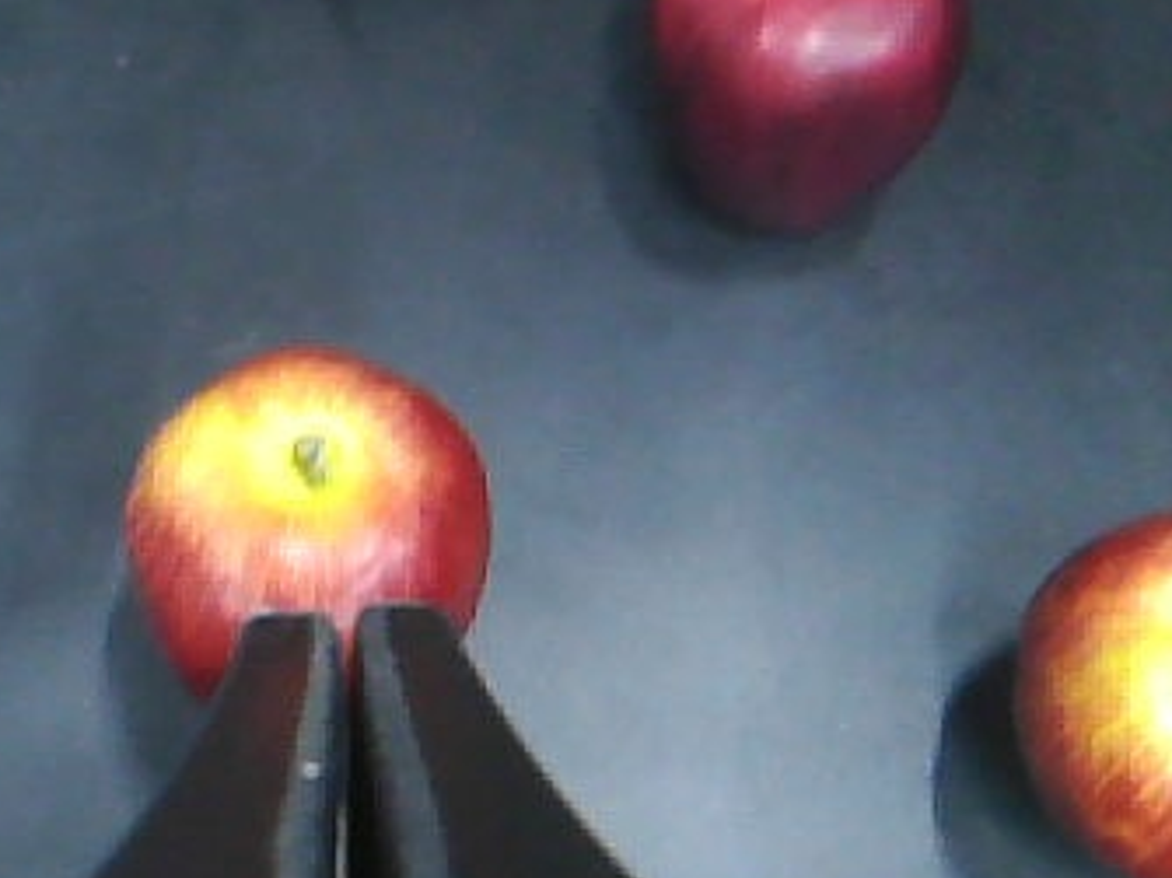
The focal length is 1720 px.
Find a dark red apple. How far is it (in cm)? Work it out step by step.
Pixel: (309, 484)
Opposite edges: (131, 551), (479, 460)
Size in the image = √((479 - 131)² + (551 - 460)²) = 360 px
Physical size ≈ 7.4 cm
Depth = focal length · physical size / size in the image = 1720 · 7.4 / 360 = 35.4 cm
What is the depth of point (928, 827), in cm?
38.7
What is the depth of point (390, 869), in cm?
8.7
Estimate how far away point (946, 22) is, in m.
0.39
